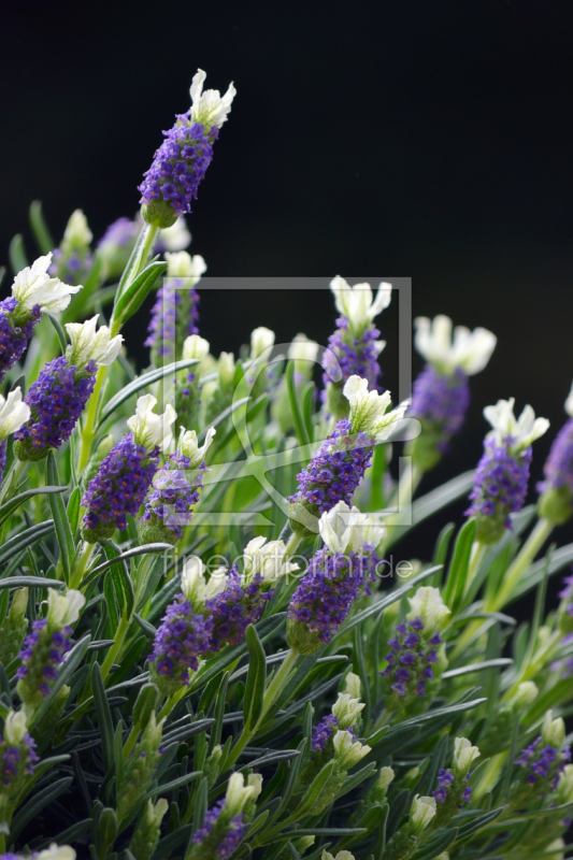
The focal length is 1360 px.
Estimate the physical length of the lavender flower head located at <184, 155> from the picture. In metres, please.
0.036 metres.
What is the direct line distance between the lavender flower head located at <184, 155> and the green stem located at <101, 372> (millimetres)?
59 millimetres.
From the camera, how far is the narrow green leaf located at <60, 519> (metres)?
0.311 metres.
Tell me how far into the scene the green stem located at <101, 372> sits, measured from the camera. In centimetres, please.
34.7 centimetres.
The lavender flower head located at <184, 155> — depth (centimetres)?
33.4 centimetres.
